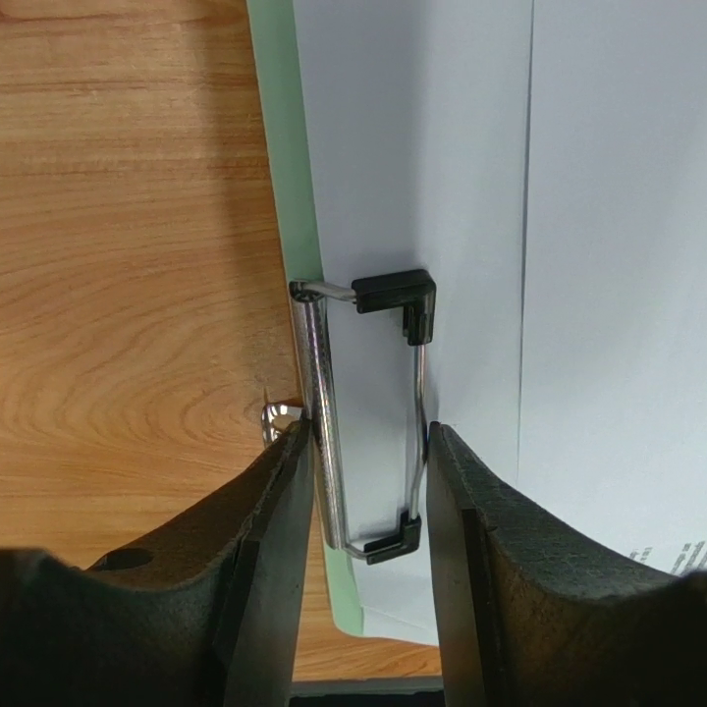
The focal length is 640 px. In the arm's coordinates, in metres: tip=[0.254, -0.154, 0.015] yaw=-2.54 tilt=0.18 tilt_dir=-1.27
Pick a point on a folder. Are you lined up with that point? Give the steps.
Folder: at (280, 147)
Where the gripper would land: (368, 419)
Offset right in the image ≈ -0.015 m
Offset up in the image ≈ 0.068 m
Image right, in the arm's axes = (cos(yaw), sin(yaw)) = (cos(-2.54), sin(-2.54)) = (-0.824, -0.566)
Image up, in the arm's axes = (-sin(yaw), cos(yaw)) = (0.566, -0.824)
Move = offset right · image right + offset up · image up = -0.015 · (-0.824, -0.566) + 0.068 · (0.566, -0.824) = (0.051, -0.048) m
Goal = tip + move = (0.254, -0.154) + (0.051, -0.048) = (0.305, -0.202) m
Length of the move = √(0.051² + (-0.048)²) = 0.070 m
Lined up (within 0.02 m)? 0.070 ≥ 0.02, so no
